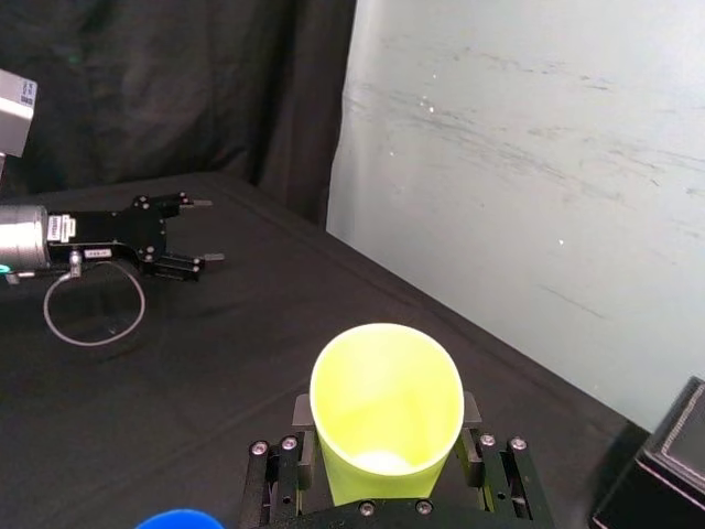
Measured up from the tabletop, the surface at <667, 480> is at 8.7 centimetres.
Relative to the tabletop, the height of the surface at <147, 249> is 11.3 centimetres.
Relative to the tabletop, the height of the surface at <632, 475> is 7.2 centimetres.
